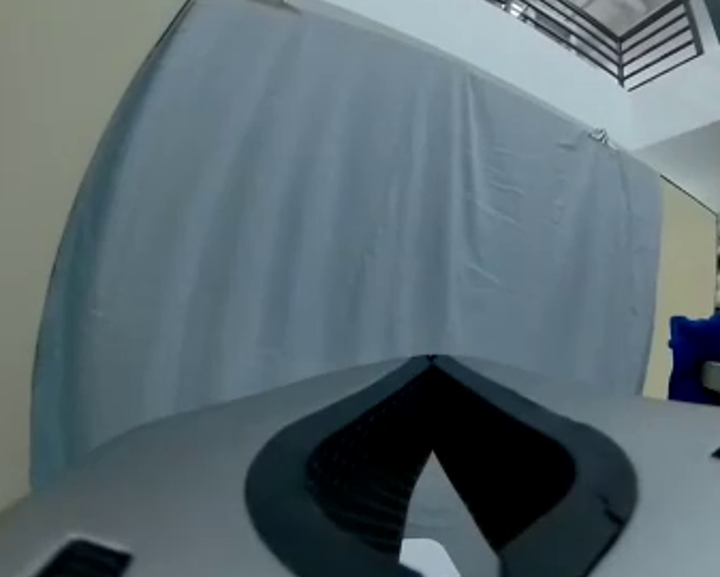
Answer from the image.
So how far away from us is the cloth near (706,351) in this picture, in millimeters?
~203 millimeters.
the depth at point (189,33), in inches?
~23.8 inches.
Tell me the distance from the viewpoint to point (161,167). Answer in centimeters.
~61.5 centimeters.
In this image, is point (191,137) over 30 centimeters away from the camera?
Yes.
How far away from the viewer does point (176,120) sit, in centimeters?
~61.5 centimeters.
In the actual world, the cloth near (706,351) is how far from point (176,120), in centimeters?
~92.5 centimeters.
